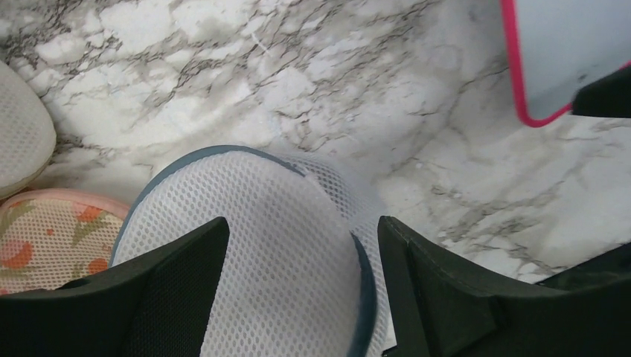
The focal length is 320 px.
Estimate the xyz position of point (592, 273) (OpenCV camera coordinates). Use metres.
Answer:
(0.257, 0.085, 0.299)

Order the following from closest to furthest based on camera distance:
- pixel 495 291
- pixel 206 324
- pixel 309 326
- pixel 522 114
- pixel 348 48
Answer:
pixel 495 291 < pixel 206 324 < pixel 309 326 < pixel 522 114 < pixel 348 48

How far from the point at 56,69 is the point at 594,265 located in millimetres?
508

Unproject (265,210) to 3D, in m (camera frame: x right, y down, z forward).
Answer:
(-0.029, 0.015, 0.173)

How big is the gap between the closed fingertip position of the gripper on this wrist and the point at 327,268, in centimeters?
3.6

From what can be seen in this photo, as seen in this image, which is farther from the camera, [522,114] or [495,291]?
[522,114]

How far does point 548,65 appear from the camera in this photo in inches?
8.35

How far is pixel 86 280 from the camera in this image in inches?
3.00

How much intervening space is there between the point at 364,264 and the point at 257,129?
154 mm

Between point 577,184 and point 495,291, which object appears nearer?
point 495,291

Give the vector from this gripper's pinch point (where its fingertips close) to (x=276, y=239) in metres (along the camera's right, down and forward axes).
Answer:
(-0.015, 0.012, 0.023)

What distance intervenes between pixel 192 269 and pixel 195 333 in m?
0.023

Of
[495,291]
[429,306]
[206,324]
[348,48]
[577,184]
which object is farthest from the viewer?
[577,184]

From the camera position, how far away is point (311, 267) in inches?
6.70

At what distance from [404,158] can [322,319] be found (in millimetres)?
163

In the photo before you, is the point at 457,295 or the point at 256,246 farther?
the point at 256,246

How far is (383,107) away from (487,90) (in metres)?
0.091

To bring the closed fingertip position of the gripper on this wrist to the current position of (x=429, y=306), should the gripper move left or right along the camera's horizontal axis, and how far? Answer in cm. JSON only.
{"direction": "right", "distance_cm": 3.7}

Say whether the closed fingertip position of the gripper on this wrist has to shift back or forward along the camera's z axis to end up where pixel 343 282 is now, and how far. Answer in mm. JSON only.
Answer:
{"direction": "forward", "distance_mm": 22}

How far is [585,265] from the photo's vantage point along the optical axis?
301mm

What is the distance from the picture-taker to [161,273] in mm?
85

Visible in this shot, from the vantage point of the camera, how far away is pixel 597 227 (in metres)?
0.296

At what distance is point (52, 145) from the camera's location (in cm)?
24.7

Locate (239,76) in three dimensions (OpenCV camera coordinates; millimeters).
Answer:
(-66, -89, 269)

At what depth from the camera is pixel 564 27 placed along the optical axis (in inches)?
7.92

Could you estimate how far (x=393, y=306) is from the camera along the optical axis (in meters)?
0.124

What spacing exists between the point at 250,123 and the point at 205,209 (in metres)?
0.115
